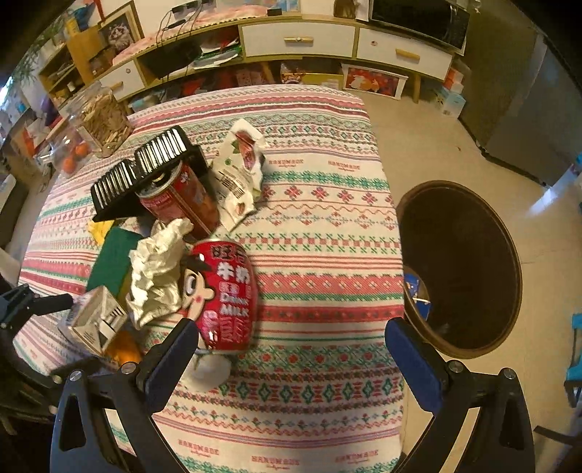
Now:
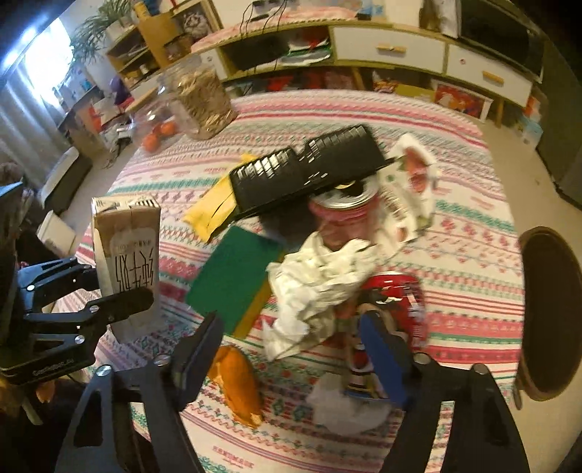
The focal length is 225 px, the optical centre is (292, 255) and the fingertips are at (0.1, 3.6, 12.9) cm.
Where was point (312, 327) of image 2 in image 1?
[154, 294]
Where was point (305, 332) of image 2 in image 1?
[145, 298]
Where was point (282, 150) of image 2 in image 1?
[121, 162]
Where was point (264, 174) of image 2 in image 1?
[110, 182]
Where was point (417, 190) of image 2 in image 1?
[248, 167]
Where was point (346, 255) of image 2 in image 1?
[167, 232]
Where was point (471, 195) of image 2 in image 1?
[330, 161]
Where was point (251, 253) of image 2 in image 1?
[123, 246]
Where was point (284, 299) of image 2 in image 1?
[133, 275]
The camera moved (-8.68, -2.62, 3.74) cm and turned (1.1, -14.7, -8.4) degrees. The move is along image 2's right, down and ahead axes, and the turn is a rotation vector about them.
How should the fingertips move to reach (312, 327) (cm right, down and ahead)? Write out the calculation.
In image 1: (154, 294)
Lens distortion: too large to triangulate
Estimated depth ≈ 14.4 cm
Right of the camera ≈ 1.3 cm
Down from the camera ≈ 4.8 cm
Offset = (right, down, depth) - fingertips = (1.3, 4.8, 14.4) - (0.1, 3.6, 12.9) = (1.2, 1.2, 1.5) cm
Between the fingers? maybe
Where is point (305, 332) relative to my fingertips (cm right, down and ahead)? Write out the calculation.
In image 1: (145, 298)
Lens distortion: too large to triangulate
Estimated depth ≈ 13.4 cm
Right of the camera ≈ 0.8 cm
Down from the camera ≈ 4.8 cm
Offset = (right, down, depth) - fingertips = (0.8, 4.8, 13.4) - (0.1, 3.6, 12.9) = (0.7, 1.2, 0.5) cm
Between the fingers? maybe
